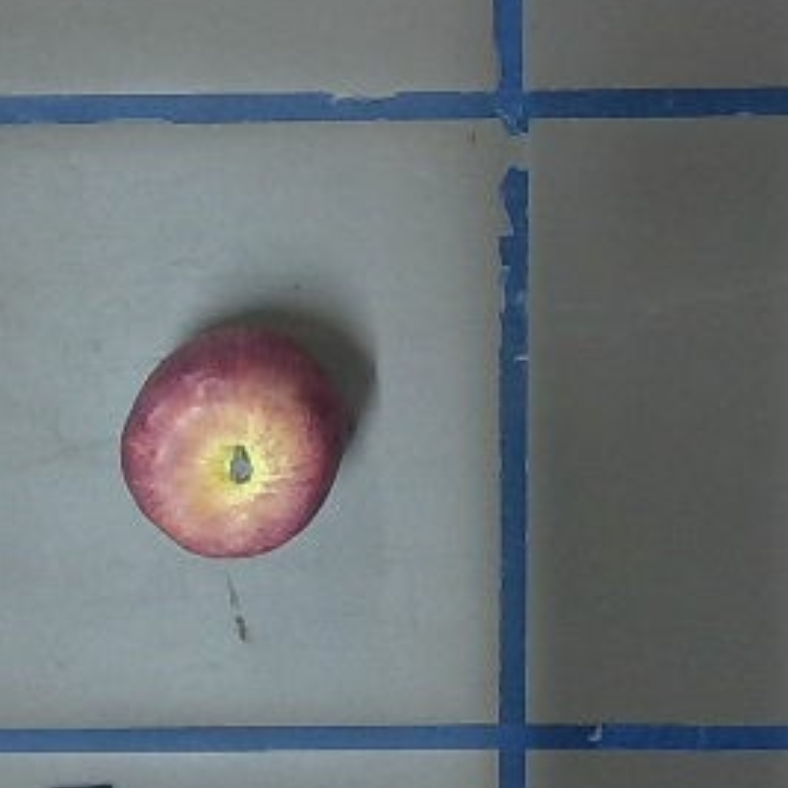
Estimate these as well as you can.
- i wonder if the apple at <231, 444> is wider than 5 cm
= yes
